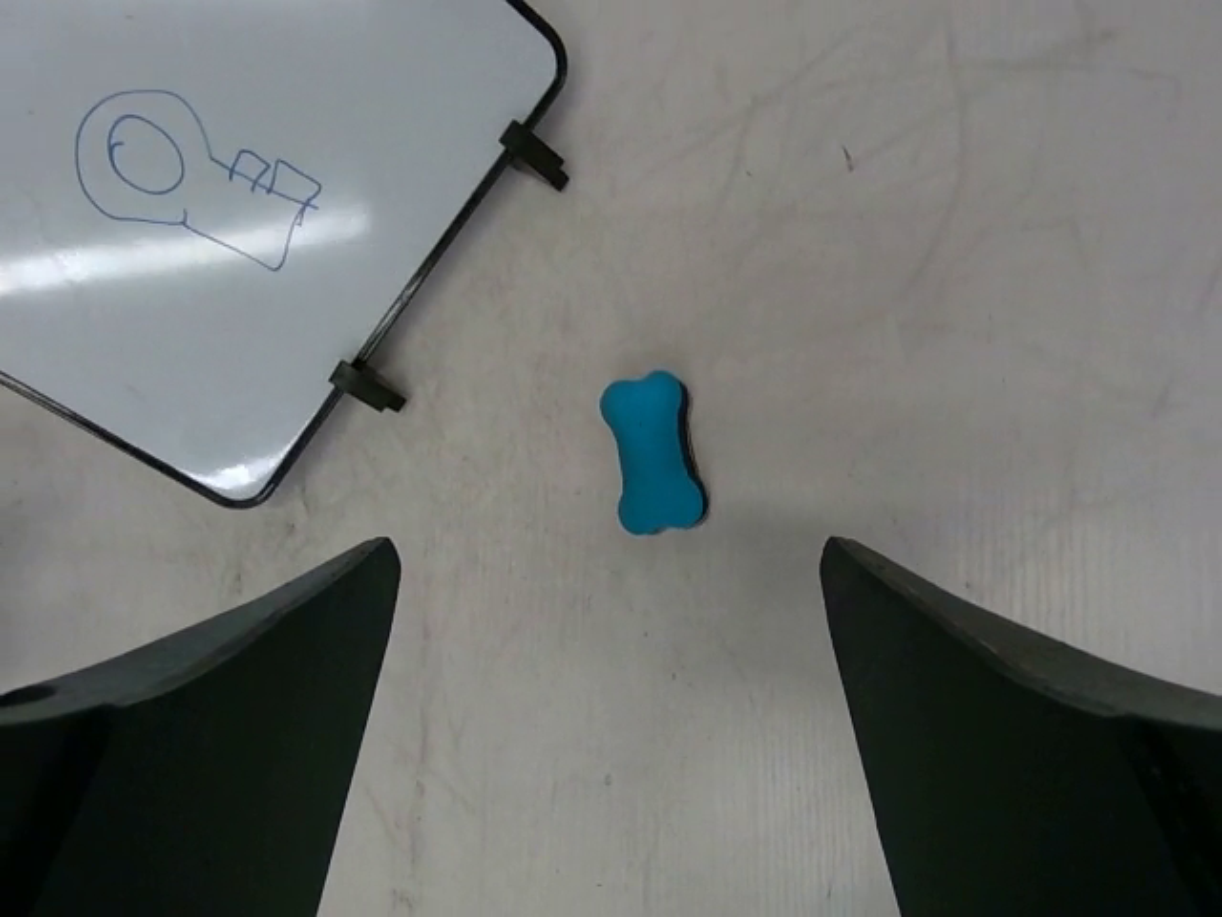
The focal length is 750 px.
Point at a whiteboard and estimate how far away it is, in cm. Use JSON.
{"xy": [235, 176], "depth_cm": 35.4}
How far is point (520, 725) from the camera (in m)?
0.371
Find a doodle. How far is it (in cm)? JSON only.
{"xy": [149, 167], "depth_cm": 34.6}
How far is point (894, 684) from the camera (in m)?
0.112
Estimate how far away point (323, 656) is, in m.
0.112
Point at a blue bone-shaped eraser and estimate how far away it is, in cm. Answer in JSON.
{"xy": [642, 409], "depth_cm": 34.2}
